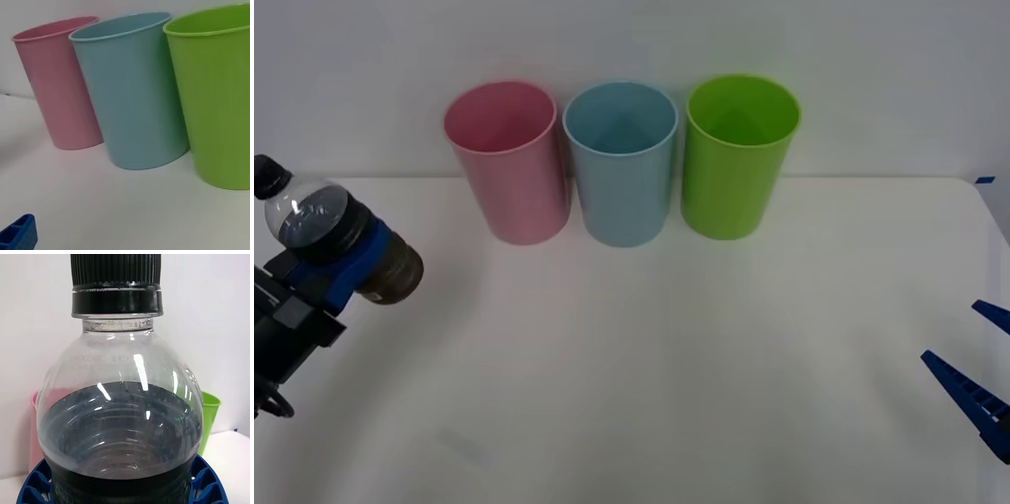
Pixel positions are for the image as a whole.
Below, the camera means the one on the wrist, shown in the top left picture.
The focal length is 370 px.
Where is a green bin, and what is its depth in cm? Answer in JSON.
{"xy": [237, 95], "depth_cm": 44.0}
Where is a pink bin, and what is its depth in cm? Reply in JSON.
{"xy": [62, 82], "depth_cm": 64.1}
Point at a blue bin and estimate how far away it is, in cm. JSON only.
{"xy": [133, 91], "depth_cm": 53.6}
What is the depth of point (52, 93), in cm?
65.8
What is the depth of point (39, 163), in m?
0.68
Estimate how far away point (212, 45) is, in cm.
41.8
